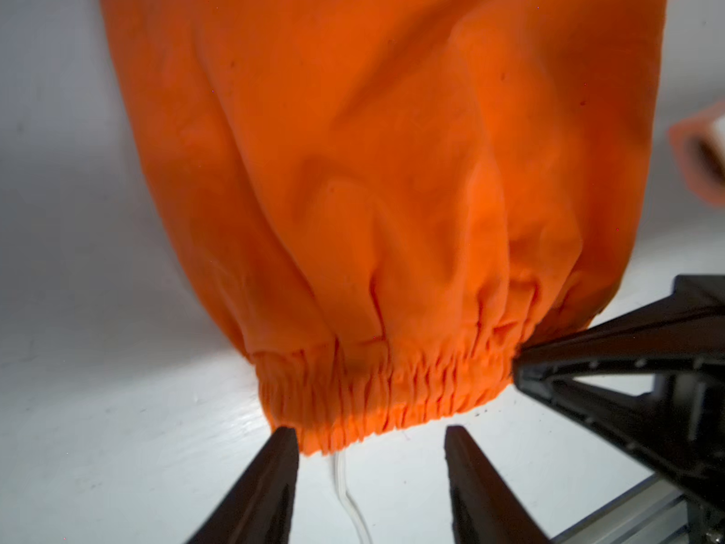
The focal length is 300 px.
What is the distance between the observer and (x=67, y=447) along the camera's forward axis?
13.4 centimetres

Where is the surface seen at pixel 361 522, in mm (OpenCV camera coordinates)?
(0, 133, 175)

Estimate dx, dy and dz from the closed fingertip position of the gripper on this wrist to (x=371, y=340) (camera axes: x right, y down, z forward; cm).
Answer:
(0.0, -2.3, 2.7)

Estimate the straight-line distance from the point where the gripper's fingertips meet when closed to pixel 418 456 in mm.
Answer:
105

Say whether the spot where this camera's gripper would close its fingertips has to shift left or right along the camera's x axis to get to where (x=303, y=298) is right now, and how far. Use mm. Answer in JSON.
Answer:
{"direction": "left", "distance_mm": 28}

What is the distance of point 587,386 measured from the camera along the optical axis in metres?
0.131

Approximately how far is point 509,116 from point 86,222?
0.196 metres

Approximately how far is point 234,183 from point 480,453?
0.126m

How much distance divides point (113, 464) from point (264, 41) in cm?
18.1

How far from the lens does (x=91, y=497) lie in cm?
13.9

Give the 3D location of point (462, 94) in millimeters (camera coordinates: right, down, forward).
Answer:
(44, -74, 132)

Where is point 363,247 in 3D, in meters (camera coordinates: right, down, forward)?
(0.000, -0.009, 0.123)

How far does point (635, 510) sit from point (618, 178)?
0.257 m

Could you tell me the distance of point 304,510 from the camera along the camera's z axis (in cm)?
16.6

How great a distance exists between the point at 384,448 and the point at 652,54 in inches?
9.52

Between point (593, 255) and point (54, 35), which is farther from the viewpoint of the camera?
point (593, 255)

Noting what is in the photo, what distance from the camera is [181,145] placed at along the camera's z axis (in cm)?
12.6

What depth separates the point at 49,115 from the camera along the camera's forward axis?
0.397 ft

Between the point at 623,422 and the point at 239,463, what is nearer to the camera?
the point at 623,422

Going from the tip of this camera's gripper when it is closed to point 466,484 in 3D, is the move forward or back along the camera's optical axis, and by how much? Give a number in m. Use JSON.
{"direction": "back", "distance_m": 0.023}

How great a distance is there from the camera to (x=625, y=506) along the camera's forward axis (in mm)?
235

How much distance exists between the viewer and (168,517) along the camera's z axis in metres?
0.148

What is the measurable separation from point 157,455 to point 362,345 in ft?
0.355

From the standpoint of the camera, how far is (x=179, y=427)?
145 millimetres
